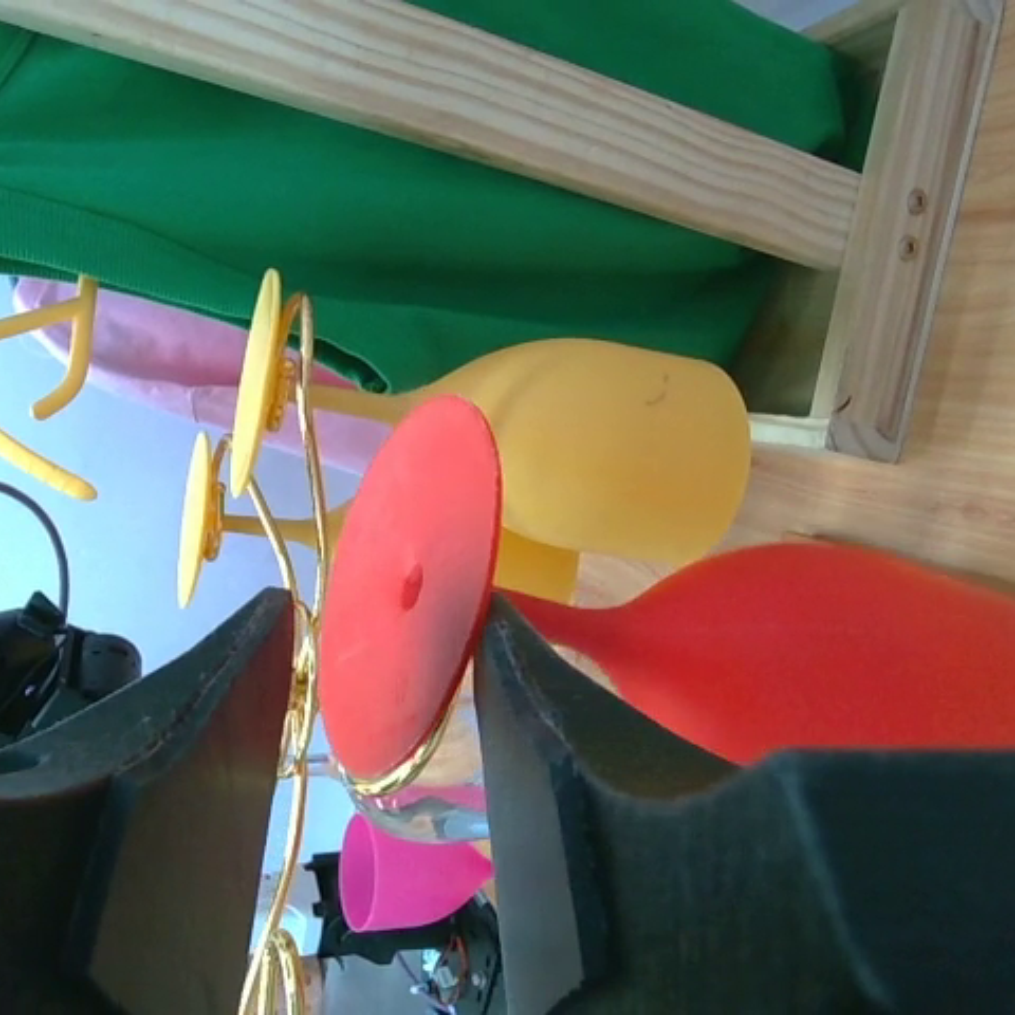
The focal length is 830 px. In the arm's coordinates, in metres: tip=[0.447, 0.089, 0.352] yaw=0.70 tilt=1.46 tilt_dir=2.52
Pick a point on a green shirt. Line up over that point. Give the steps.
Green shirt: at (30, 153)
Where the gripper would land: (419, 615)
Gap right in the picture ≈ -0.112 m
Gap up in the picture ≈ 0.186 m
Picture right, in the arm's axes = (cos(yaw), sin(yaw)) = (cos(0.70), sin(0.70)) = (0.765, 0.644)
Picture up, in the arm's axes = (-sin(yaw), cos(yaw)) = (-0.644, 0.765)
Move = gap right * picture right + gap up * picture up = -0.112 * (0.765, 0.644) + 0.186 * (-0.644, 0.765) = (-0.205, 0.070) m
Target = tip + move = (0.447, 0.089) + (-0.205, 0.070) = (0.242, 0.159) m
Distance to move = sqrt((-0.205)^2 + 0.070^2) = 0.217 m
Already lined up (within 0.02 m)? 0.217 >= 0.02, so no
